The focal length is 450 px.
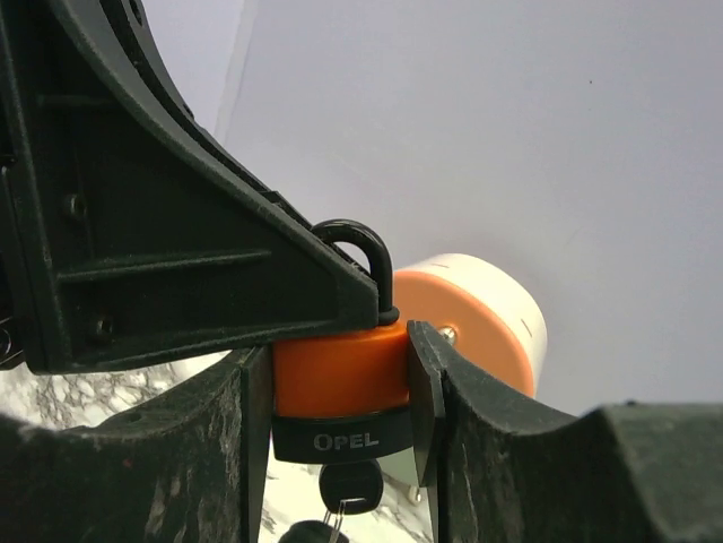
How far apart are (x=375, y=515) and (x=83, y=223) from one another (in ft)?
1.551

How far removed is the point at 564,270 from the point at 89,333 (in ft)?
1.948

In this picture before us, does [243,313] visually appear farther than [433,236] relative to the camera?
No

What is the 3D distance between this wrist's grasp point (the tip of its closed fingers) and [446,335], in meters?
0.302

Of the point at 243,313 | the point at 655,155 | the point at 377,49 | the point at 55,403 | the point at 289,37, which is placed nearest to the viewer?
the point at 243,313

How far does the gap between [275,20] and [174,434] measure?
814mm

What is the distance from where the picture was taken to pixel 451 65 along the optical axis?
611mm

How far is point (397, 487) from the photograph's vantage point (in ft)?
1.732

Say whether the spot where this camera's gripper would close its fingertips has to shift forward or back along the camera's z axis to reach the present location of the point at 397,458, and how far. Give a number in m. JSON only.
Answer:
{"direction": "forward", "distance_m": 0.349}

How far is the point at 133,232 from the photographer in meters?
0.111

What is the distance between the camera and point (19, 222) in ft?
0.313

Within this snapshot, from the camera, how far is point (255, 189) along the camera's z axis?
0.394 ft

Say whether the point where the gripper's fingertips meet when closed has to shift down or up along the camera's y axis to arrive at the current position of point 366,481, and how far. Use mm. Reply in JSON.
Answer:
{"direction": "down", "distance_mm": 51}

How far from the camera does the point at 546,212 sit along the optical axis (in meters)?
0.594

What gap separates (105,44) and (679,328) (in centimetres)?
64.8

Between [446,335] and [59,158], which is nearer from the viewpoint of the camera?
[59,158]

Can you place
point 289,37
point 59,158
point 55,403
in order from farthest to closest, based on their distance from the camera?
point 289,37 → point 55,403 → point 59,158

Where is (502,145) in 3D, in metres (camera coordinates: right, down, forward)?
(0.188, -0.174, 0.603)

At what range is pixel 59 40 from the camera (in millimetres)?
97

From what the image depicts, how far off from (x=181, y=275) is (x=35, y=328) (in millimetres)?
34

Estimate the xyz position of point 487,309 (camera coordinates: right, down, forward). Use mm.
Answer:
(120, 35, 430)

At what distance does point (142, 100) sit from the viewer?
105 mm

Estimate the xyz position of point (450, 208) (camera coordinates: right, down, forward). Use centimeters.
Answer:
(12.7, -9.5, 65.5)

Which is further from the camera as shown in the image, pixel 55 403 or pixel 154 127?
pixel 55 403

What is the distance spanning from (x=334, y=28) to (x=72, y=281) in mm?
695

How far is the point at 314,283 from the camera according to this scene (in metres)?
0.122

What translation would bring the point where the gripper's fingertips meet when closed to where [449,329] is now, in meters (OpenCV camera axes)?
(0.091, 0.037, 0.288)
